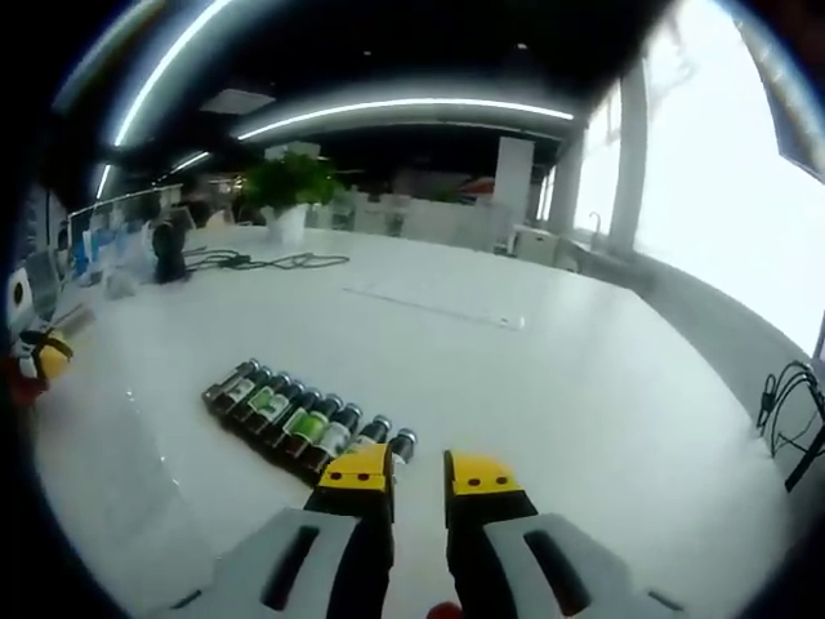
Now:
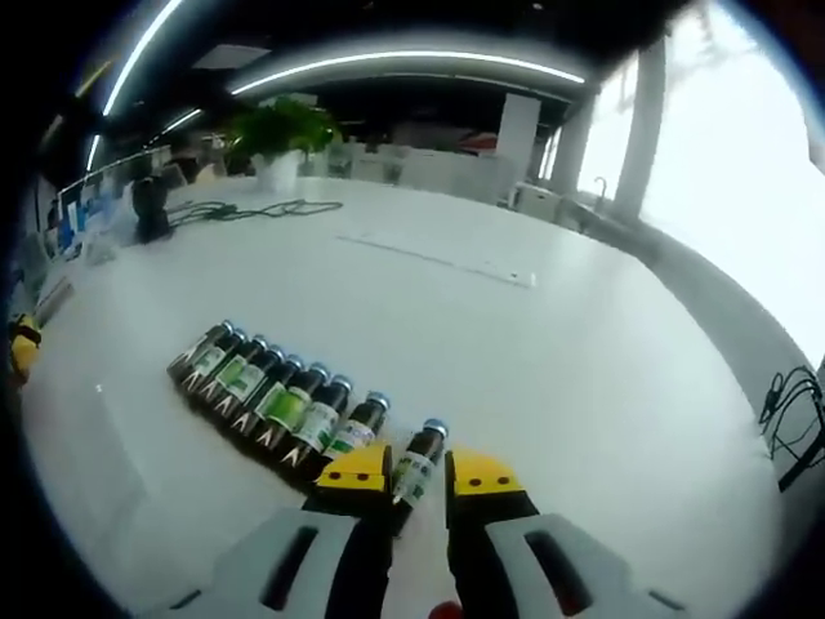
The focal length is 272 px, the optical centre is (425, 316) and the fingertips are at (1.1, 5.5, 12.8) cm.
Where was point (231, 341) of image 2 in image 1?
[259, 375]
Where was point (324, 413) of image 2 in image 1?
[339, 430]
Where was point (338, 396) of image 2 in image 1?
[350, 419]
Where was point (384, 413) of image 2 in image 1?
[387, 431]
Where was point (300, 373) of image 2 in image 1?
[319, 401]
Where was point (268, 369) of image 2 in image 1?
[292, 398]
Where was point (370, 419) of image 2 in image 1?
[376, 435]
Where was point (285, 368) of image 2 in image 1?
[306, 397]
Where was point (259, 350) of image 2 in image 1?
[284, 383]
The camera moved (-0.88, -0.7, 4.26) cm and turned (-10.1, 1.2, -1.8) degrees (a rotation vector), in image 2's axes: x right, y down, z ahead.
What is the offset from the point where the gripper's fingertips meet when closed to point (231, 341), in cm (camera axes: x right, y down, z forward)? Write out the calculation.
In image 1: (259, 375)
Lens distortion: too large to triangulate
Depth ≈ 16.0 cm
Right of the camera ≈ -14.1 cm
Down from the camera ≈ 1.8 cm
From the fingertips = (right, down, depth) - fingertips = (-14.1, 1.8, 16.0) - (1.1, 5.5, 12.8) = (-15.2, -3.7, 3.2) cm
Would closing now pinch that exact spot? no
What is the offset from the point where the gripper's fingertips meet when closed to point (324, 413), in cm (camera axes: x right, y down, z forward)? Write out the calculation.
In image 1: (339, 430)
Lens distortion: too large to triangulate
Depth ≈ 13.3 cm
Right of the camera ≈ -5.5 cm
Down from the camera ≈ 5.3 cm
From the fingertips = (right, down, depth) - fingertips = (-5.5, 5.3, 13.3) - (1.1, 5.5, 12.8) = (-6.6, -0.2, 0.5) cm
Would closing now pinch that exact spot? no
